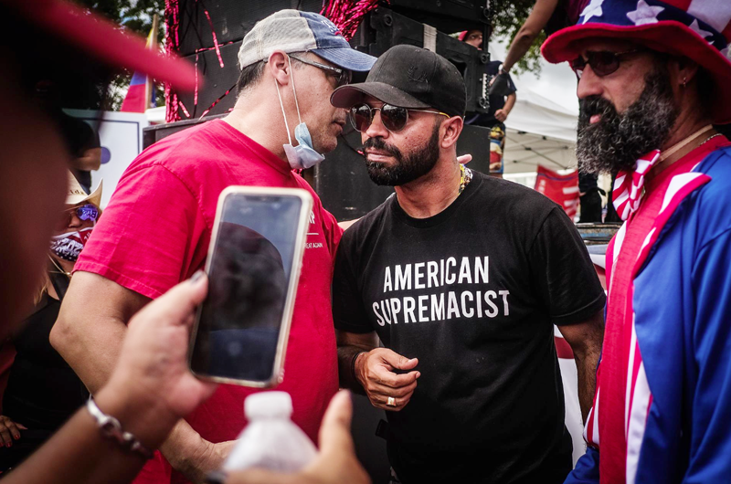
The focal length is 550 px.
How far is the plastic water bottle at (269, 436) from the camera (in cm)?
64.7
